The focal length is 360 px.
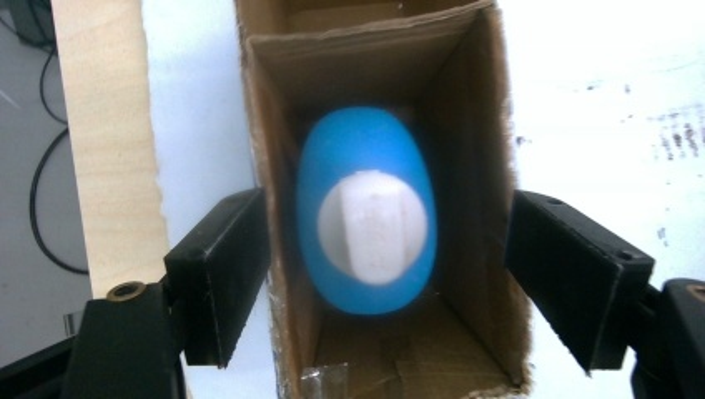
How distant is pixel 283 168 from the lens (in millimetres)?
172

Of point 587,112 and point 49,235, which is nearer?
point 587,112

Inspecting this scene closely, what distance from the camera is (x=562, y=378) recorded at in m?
0.301

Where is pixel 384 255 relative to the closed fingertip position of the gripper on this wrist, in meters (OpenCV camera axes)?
(0.001, 0.011, 0.008)

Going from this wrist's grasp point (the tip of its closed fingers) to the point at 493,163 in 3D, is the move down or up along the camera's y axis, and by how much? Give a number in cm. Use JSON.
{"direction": "up", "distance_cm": 2.2}

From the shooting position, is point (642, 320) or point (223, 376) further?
point (223, 376)

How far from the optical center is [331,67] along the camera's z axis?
0.558 ft

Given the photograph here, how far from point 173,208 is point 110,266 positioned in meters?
0.085

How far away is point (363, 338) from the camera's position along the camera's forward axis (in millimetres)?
213

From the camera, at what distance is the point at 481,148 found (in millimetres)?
160

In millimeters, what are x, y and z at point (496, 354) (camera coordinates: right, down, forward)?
(64, 70, 161)

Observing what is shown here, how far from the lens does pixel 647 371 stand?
6.5cm

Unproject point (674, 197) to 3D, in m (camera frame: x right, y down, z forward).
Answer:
(0.272, -0.002, 0.303)

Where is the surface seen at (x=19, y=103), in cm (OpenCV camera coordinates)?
(-92.1, -26.5, 98.9)

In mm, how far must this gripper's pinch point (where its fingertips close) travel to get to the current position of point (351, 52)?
84

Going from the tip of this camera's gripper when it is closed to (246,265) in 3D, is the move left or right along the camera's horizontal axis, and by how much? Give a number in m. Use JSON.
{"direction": "left", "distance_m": 0.036}

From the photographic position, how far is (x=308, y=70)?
0.169m

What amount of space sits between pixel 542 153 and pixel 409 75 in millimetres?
167

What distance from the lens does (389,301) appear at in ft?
0.436

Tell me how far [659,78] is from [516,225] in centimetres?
31.5

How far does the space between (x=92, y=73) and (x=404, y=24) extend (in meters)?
0.318

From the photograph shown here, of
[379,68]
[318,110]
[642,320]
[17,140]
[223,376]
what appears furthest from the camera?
[17,140]

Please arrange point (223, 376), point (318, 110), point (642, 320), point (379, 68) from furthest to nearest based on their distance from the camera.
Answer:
point (223, 376) → point (318, 110) → point (379, 68) → point (642, 320)

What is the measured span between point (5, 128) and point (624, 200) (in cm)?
138.4

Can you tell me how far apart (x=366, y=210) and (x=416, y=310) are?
14.2cm

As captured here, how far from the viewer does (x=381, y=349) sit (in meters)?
0.196
